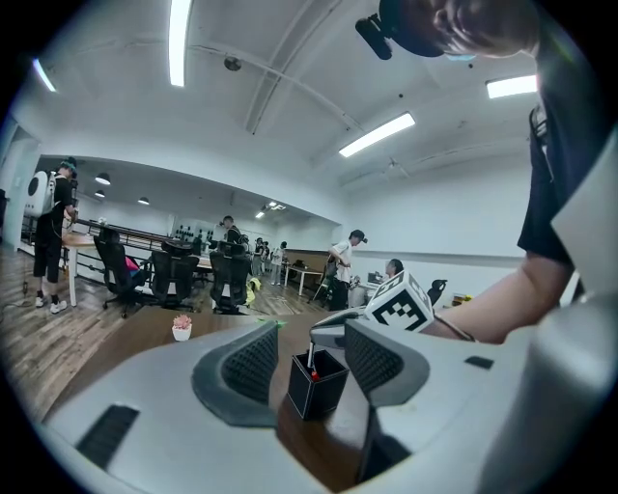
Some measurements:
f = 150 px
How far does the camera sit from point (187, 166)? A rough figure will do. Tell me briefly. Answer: Point (187, 166) lies at roughly 1.9 metres from the camera.
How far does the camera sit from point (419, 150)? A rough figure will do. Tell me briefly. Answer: Point (419, 150) lies at roughly 2.0 metres from the camera.
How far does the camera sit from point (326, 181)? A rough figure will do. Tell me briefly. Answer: Point (326, 181) lies at roughly 3.4 metres from the camera.
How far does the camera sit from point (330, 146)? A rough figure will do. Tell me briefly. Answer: Point (330, 146) lies at roughly 2.7 metres from the camera.
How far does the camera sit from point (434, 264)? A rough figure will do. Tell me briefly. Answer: Point (434, 264) lies at roughly 2.1 metres from the camera.
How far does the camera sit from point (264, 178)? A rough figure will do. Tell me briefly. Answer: Point (264, 178) lies at roughly 2.7 metres from the camera.
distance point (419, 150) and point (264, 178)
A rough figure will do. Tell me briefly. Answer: Point (419, 150) and point (264, 178) are 3.0 metres apart.
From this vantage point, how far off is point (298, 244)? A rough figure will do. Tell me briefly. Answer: The distance from the camera to point (298, 244) is 5.4 metres.
